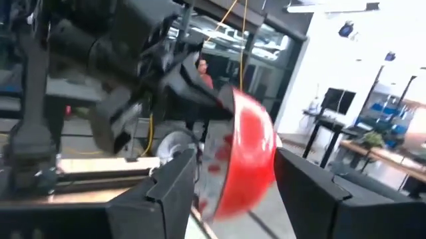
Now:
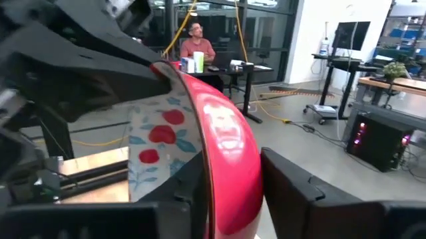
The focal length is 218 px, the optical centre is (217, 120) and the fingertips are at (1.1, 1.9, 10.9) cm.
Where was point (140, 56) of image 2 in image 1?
[210, 93]
